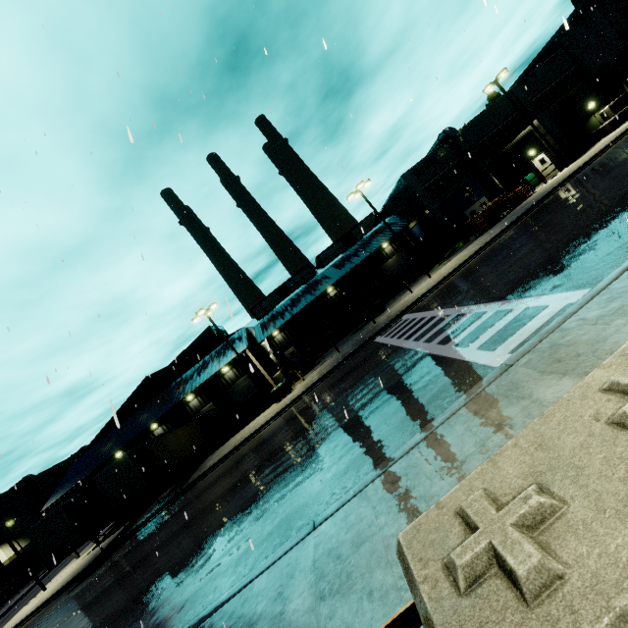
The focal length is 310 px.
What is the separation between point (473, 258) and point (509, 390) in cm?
1854

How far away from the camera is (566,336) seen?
5766mm

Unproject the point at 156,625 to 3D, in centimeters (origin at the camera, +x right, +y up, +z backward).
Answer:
(-388, -768, -774)

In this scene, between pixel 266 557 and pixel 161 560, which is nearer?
pixel 266 557

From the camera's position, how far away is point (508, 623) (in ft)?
3.53

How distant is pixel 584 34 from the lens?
49.8 metres

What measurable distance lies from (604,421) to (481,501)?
0.69m

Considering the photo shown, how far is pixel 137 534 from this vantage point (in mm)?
20141

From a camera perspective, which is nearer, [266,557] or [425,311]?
[266,557]

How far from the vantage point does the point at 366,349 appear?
20.3 meters

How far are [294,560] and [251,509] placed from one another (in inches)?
199

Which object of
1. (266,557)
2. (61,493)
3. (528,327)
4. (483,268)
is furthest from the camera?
(61,493)

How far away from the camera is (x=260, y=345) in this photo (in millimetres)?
35375

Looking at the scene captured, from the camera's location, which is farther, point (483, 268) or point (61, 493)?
point (61, 493)

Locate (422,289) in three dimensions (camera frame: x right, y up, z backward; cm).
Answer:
(831, 184, -2406)

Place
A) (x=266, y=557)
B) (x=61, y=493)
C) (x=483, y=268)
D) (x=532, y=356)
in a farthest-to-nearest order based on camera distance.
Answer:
(x=61, y=493)
(x=483, y=268)
(x=266, y=557)
(x=532, y=356)

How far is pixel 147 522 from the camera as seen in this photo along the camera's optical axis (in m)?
20.9

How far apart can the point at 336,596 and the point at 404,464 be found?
2.32m

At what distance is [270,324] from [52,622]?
2771cm

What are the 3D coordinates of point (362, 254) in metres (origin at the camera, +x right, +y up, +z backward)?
(5.79, 7.07, -37.41)

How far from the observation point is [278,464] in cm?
1219

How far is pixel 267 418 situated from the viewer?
22422 mm

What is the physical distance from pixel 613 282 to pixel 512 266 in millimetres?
7661
